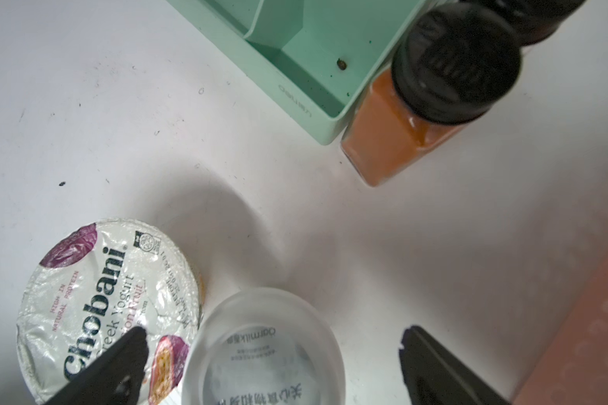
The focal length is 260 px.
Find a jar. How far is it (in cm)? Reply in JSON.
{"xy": [453, 71], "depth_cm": 9.8}
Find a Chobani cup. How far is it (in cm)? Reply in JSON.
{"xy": [113, 280], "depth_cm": 13.9}
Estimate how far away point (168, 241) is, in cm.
13.7
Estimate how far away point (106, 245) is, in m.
0.141
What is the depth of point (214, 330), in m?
0.114
